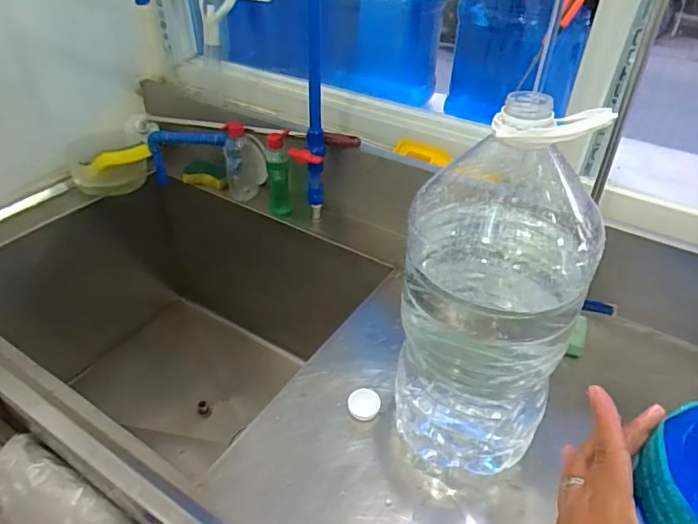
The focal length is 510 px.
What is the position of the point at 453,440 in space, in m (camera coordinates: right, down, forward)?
(0.119, 0.204, 0.578)

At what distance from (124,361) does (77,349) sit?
116 mm

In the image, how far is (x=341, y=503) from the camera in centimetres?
55.1

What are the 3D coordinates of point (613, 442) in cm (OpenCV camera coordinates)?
(17.4, 11.9, 33.3)

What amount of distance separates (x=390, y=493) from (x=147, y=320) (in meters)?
0.860

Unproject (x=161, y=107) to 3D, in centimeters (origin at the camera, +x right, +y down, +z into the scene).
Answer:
(-41.1, -33.9, 110.9)

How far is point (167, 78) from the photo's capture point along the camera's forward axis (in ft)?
3.860

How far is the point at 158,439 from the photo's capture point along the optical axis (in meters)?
0.954

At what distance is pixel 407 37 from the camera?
1040 mm

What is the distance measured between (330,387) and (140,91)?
2.676 feet

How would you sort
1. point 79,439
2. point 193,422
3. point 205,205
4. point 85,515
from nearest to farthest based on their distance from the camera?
point 79,439 < point 85,515 < point 193,422 < point 205,205

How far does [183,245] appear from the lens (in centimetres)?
125.1

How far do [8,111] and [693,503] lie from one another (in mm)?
1074

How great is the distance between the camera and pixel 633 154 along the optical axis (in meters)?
0.959

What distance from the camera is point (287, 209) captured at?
1000 millimetres

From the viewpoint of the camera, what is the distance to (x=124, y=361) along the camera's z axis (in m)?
1.153

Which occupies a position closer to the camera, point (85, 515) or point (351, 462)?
point (351, 462)

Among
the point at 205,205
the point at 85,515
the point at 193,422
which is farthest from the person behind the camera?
the point at 205,205

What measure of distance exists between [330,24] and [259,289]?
0.708m

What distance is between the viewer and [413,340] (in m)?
0.516

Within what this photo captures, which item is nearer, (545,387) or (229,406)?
(545,387)

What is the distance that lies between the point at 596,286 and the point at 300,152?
1.709 feet
